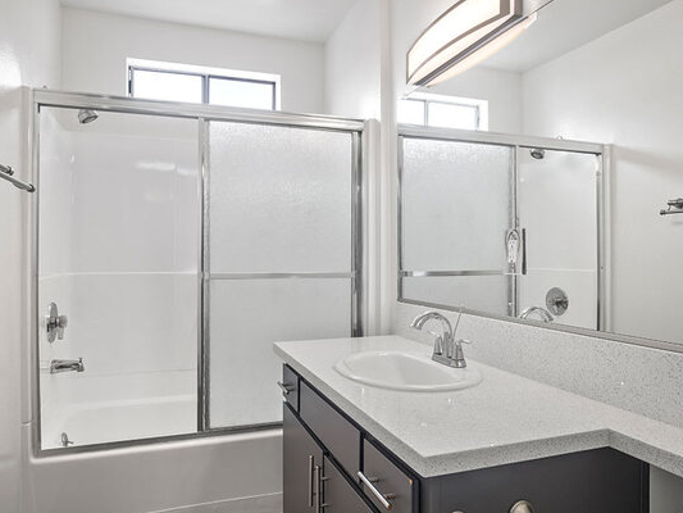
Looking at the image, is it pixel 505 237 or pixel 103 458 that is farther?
pixel 103 458

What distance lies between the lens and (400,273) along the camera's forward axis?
2.36 meters

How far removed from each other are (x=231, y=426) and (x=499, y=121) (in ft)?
5.88

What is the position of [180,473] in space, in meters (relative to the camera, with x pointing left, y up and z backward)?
(0.72, -0.98, -2.27)

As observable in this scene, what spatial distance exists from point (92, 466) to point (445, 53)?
2222mm

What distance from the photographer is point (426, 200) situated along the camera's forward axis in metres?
2.18

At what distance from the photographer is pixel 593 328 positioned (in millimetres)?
1282

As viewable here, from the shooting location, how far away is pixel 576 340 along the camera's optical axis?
51.8 inches

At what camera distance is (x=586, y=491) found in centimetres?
103

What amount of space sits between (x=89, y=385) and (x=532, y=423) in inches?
106

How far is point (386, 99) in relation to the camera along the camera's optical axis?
2465mm

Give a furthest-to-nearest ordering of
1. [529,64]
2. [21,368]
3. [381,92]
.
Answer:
[381,92]
[21,368]
[529,64]

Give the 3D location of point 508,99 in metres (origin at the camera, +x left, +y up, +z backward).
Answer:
(-0.56, 0.53, -1.65)

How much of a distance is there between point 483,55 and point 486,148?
318 millimetres

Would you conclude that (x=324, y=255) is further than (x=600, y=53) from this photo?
Yes

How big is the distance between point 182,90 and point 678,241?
123 inches

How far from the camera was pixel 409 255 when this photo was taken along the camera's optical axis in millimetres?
2293

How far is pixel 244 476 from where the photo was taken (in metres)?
2.34

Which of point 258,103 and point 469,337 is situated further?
point 258,103

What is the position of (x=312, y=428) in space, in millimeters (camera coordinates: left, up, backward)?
(95, -563, -1627)

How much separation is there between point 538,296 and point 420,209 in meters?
0.80

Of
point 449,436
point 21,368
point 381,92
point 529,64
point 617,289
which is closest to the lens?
point 449,436

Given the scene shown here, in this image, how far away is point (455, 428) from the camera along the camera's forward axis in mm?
1050
